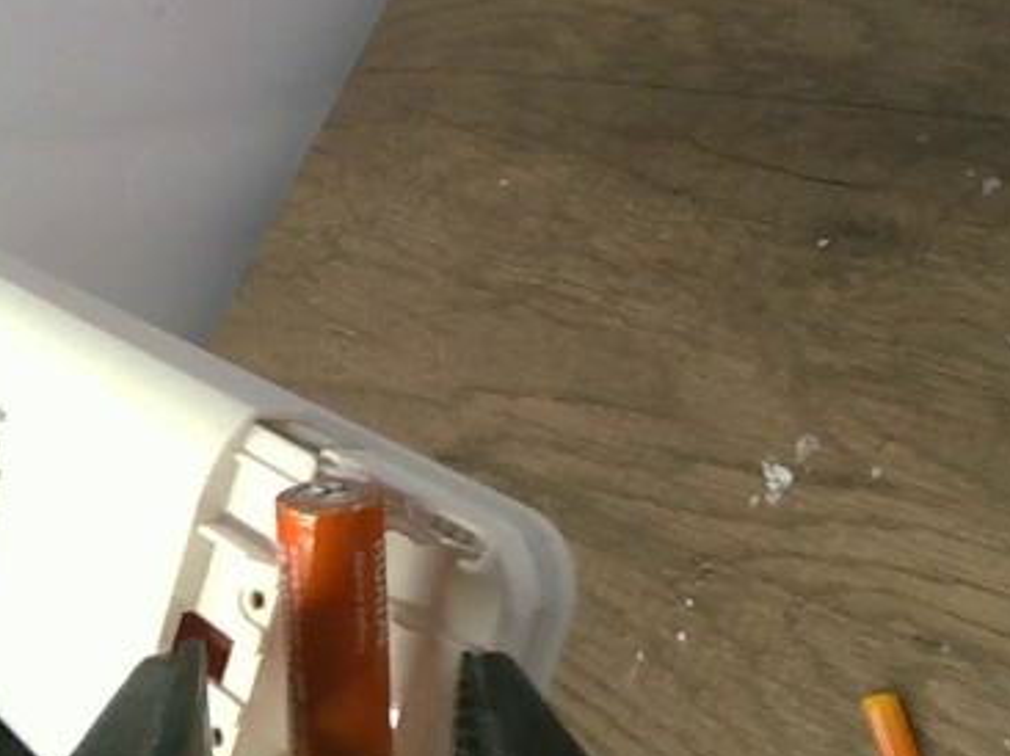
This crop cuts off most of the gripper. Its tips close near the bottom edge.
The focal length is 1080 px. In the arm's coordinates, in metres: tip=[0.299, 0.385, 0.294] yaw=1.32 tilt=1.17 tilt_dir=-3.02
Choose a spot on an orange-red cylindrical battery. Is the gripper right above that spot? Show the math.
Orange-red cylindrical battery: at (329, 517)
Spot straight below the gripper: (376, 719)
Gap right in the picture ≈ 0.006 m, ignoring height (the point only appears left of the landing spot because of the viewpoint)
Gap up in the picture ≈ 0.014 m
Picture right, in the arm's axes = (cos(yaw), sin(yaw)) = (cos(1.32), sin(1.32)) = (0.248, 0.969)
Picture up, in the arm's axes = (-sin(yaw), cos(yaw)) = (-0.969, 0.248)
Move = gap right × picture right + gap up × picture up = 0.006 × (0.248, 0.969) + 0.014 × (-0.969, 0.248) = (-0.012, 0.009) m
Target = tip + move = (0.299, 0.385) + (-0.012, 0.009) = (0.287, 0.394) m
Length of the move = √((-0.012)² + 0.009²) = 0.015 m
Lined up (within 0.02 m)? 0.015 < 0.02, so yes
